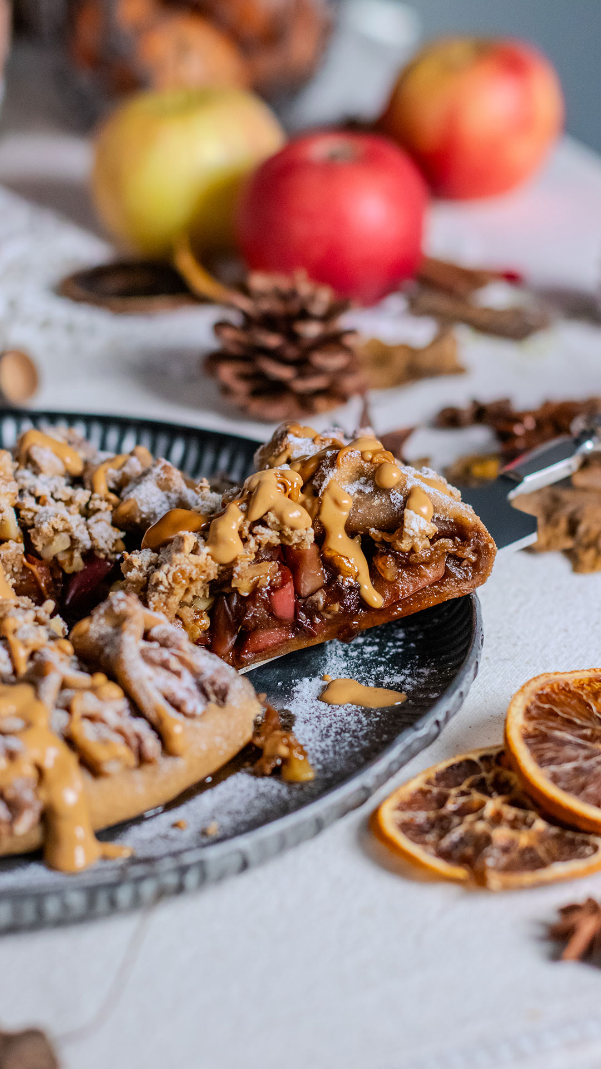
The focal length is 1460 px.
(1) Tell me which of the slice of apple pie @ (x=309, y=548) and the yellow green apple @ (x=180, y=166) sits nearer to the lens.
(A) the slice of apple pie
(B) the yellow green apple
Solution: A
(2) The red apple @ (x=335, y=213) and the slice of apple pie @ (x=309, y=548): distance?
(A) 0.338m
(B) 0.147m
(C) 0.223m
(D) 0.097m
Solution: C
(3) Note to self: check how much farther the surface at (x=138, y=256) is from the camera than the pine cone @ (x=286, y=348).
(A) 0.114m
(B) 0.175m
Solution: A
(4) quick check: the surface at (x=133, y=148) or the surface at (x=77, y=685) closer to cam?
(A) the surface at (x=77, y=685)
(B) the surface at (x=133, y=148)
Solution: A
